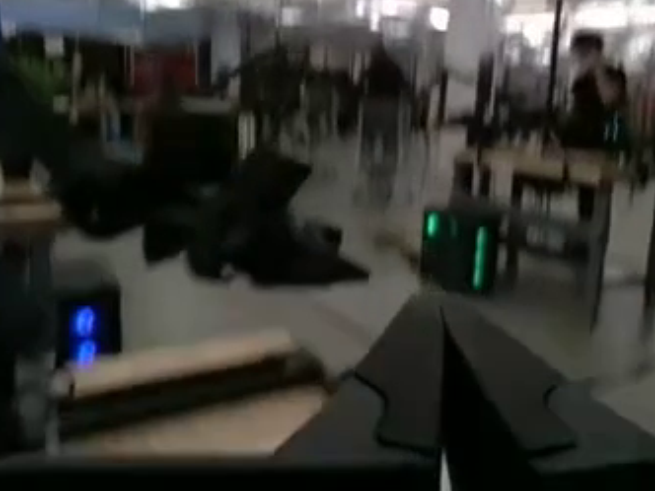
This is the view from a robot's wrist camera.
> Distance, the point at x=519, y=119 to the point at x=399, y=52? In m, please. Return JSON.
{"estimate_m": 1.51}
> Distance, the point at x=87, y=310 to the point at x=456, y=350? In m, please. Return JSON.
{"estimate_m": 2.42}
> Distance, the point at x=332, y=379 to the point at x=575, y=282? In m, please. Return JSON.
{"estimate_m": 3.66}
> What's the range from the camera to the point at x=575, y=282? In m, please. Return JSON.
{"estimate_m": 4.10}
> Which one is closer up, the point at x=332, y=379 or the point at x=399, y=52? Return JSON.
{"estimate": "point at x=332, y=379"}
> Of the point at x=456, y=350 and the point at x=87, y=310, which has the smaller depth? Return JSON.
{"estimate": "point at x=456, y=350"}
